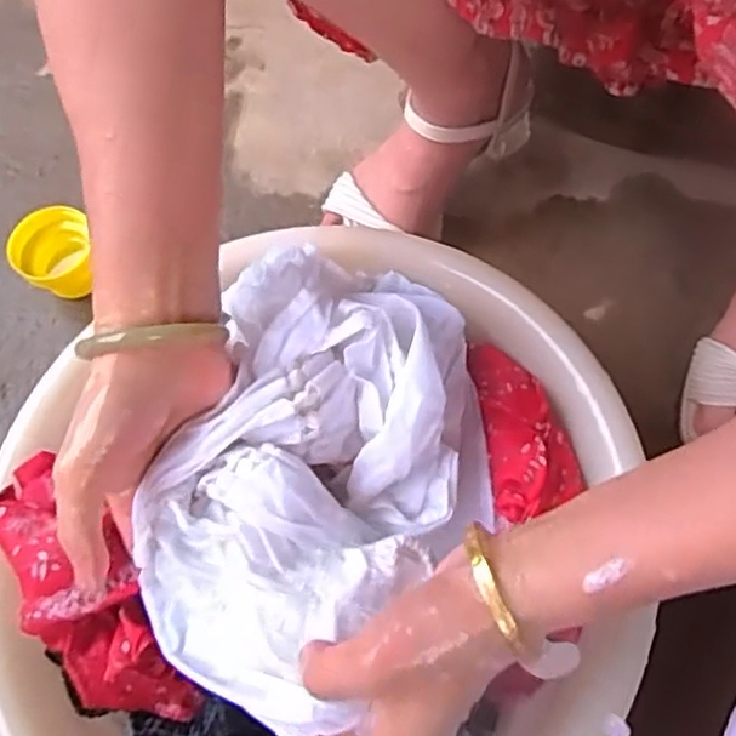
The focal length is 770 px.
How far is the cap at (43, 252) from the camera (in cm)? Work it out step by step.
Endpoints: (61, 205), (61, 299)
Physical size: about 7.0 cm
Size in the image = 299 - 205 = 94 px
Depth = focal length * physical size / size in the image = 770 * 7.0 / 94 = 57.3 cm
